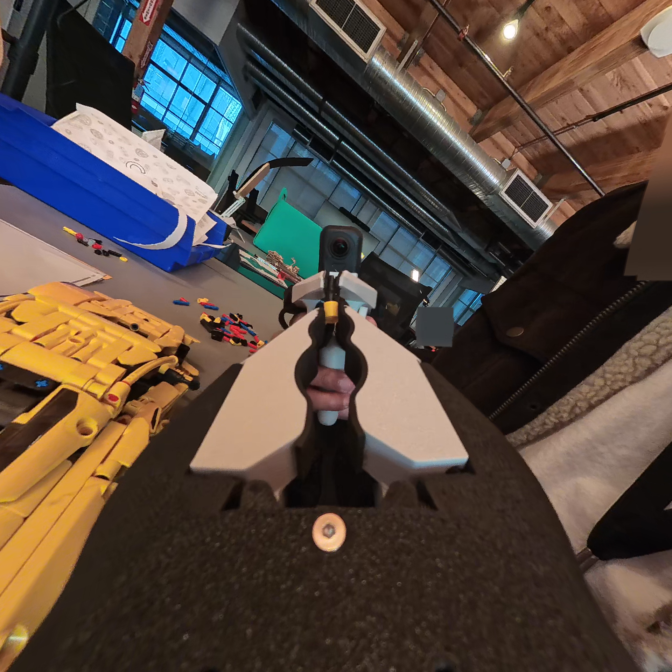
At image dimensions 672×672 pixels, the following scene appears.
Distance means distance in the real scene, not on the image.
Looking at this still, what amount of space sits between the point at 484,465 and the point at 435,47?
15.340ft

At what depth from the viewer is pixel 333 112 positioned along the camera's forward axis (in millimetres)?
4809

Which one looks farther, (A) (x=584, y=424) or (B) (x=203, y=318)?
(B) (x=203, y=318)

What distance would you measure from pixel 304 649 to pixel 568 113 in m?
4.45

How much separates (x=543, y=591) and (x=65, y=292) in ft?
0.96

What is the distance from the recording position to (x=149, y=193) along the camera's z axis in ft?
1.38

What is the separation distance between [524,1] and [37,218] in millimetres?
3787

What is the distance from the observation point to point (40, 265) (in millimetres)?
290

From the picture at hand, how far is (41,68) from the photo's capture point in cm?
269.9

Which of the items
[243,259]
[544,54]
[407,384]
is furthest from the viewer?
[544,54]

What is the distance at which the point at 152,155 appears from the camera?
535 mm

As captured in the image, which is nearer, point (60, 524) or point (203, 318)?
point (60, 524)

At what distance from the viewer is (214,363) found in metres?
0.33

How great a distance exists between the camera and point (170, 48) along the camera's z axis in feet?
16.17

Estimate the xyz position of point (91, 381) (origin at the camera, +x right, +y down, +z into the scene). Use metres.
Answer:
(-0.116, 0.022, 0.134)

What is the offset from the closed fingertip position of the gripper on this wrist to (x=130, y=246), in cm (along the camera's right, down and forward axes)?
(-32.9, -12.9, 29.9)

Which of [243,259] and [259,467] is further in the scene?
[243,259]

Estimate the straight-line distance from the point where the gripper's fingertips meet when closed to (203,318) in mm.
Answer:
311

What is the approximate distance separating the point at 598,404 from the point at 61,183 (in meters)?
0.69

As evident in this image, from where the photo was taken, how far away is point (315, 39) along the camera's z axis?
2.94 meters

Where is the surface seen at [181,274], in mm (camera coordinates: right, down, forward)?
(-277, -111, 505)

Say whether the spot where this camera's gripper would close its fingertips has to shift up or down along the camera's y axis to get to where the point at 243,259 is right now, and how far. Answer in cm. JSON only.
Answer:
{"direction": "up", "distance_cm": 23.0}

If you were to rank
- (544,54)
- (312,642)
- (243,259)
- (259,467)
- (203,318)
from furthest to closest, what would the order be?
(544,54) > (243,259) > (203,318) > (259,467) > (312,642)

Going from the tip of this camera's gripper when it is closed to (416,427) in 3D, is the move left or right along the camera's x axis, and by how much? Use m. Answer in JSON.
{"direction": "right", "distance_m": 0.021}

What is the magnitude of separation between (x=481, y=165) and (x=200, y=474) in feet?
13.75

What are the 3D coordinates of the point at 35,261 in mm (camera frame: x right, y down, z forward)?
(-312, -77, 292)

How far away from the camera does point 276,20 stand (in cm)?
409.1
